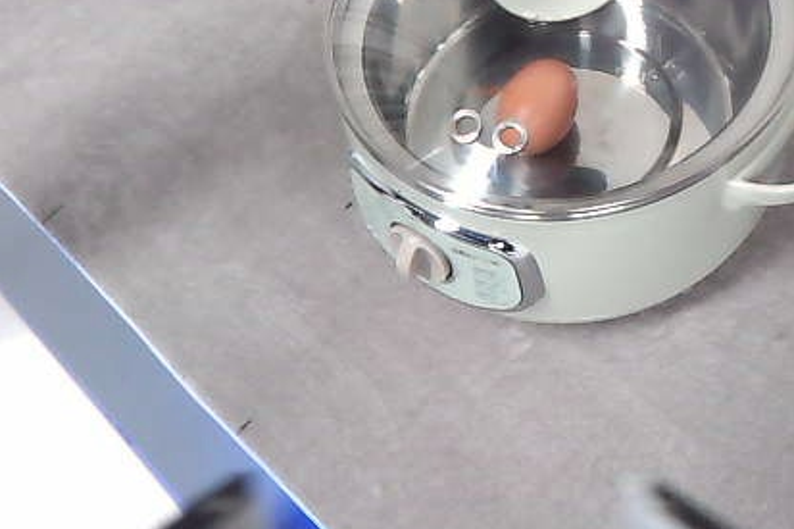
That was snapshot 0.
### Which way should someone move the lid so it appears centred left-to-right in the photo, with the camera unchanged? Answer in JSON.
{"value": "left"}

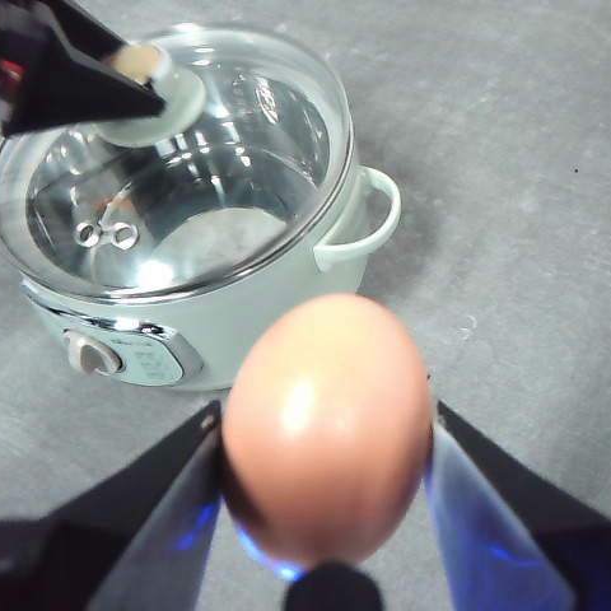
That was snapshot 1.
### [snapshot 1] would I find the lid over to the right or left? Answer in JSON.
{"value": "left"}

